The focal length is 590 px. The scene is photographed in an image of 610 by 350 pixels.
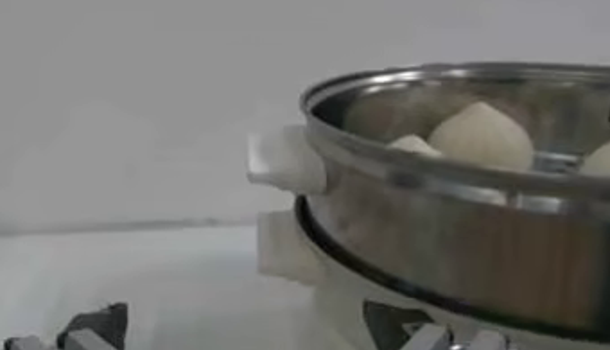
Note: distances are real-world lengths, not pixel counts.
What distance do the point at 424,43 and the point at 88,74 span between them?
0.39 m

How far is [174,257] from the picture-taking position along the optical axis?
2.106 ft

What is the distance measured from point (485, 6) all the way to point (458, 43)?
49 millimetres

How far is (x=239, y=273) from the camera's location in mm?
613

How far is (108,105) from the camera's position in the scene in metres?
0.66

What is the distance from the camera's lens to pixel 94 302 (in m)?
0.55

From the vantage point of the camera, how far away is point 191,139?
692 mm

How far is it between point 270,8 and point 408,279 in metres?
0.44

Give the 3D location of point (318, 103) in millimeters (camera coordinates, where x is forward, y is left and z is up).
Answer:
(403, -8, 48)

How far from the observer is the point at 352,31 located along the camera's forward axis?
683 mm

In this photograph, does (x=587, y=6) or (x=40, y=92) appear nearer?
(x=40, y=92)

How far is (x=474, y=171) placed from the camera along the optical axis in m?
0.26

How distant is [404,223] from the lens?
293mm

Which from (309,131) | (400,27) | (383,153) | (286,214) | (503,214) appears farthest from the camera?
(400,27)

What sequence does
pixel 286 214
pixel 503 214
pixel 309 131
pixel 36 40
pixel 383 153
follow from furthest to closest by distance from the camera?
pixel 36 40
pixel 286 214
pixel 309 131
pixel 383 153
pixel 503 214

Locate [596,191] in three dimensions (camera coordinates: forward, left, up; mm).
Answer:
(253, -114, -6)

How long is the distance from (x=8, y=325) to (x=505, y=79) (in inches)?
18.83

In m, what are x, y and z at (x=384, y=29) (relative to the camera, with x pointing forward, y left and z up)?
(0.688, -0.087, 0.165)

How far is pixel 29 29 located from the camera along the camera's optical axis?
620 mm

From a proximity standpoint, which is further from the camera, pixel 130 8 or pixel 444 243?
pixel 130 8

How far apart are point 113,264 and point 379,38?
39.1 centimetres

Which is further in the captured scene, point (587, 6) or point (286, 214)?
point (587, 6)

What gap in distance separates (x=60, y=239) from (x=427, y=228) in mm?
523
